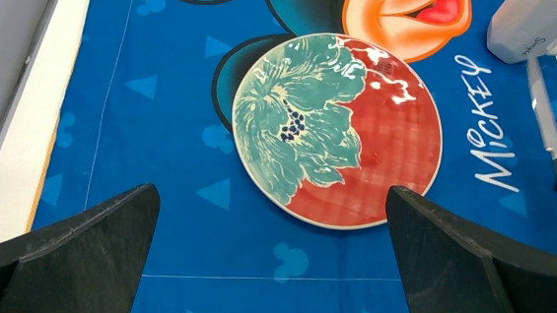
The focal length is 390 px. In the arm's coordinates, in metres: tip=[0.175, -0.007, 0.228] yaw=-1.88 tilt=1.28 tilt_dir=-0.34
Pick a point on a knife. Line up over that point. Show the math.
Knife: at (547, 118)
Going straight down, the gripper lands at: (253, 260)
Offset right in the image ≈ 0.330 m
Offset up in the image ≈ 0.162 m
Image right, in the arm's axes = (cos(yaw), sin(yaw)) = (cos(-1.88), sin(-1.88)) = (-0.304, -0.953)
Image up, in the arm's axes = (-sin(yaw), cos(yaw)) = (0.953, -0.304)
Move = offset right × image right + offset up × image up = 0.330 × (-0.304, -0.953) + 0.162 × (0.953, -0.304) = (0.054, -0.364) m
Goal = tip + move = (0.175, -0.007) + (0.054, -0.364) = (0.229, -0.371) m
Distance to move = √(0.054² + (-0.364)²) = 0.368 m
Lined up before the move (within 0.02 m)? 0.368 ≥ 0.02, so no
